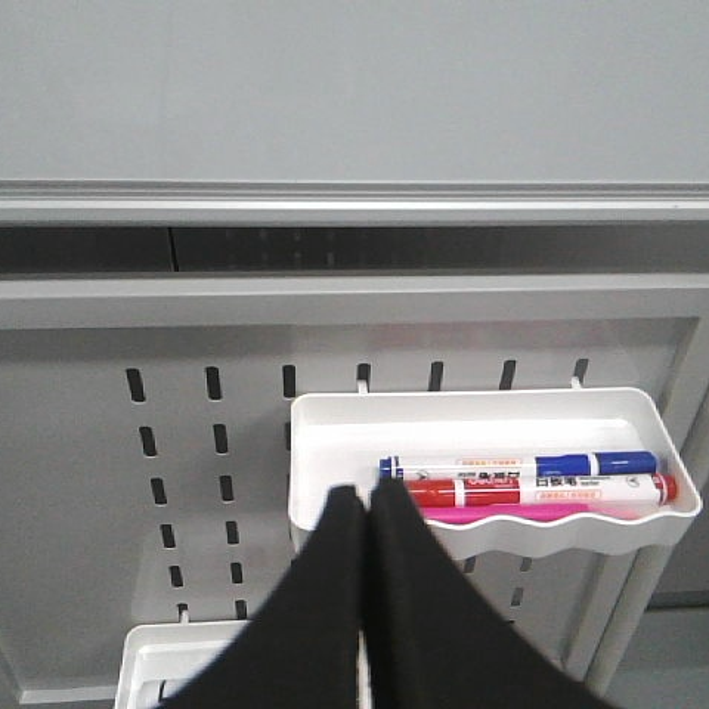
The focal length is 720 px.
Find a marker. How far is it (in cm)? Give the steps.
Position in the image: (625, 461)
Endpoints: (380, 468), (657, 463)
Size in the image = √((657 − 380)² + (468 − 463)²) = 277 px
Actual size ≈ 14.5 cm
Depth = focal length × actual size / size in the image = 720 × 14.5 / 277 = 37.7 cm
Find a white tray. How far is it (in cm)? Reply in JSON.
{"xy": [343, 432], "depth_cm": 38.8}
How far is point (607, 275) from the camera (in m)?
0.364
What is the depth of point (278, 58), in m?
0.278
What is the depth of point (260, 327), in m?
0.360
